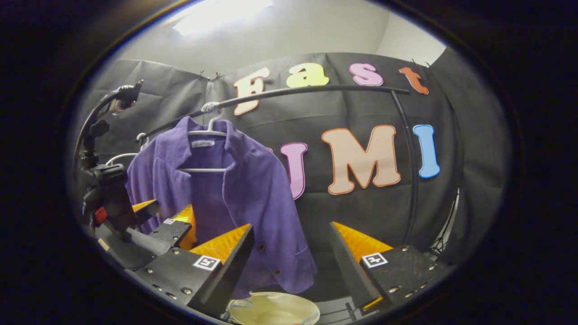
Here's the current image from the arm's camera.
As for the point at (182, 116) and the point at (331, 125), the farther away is the point at (331, 125).
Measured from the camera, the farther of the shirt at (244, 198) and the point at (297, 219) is the point at (297, 219).
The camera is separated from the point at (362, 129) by 0.57 metres.
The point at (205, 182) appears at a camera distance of 0.28 metres.
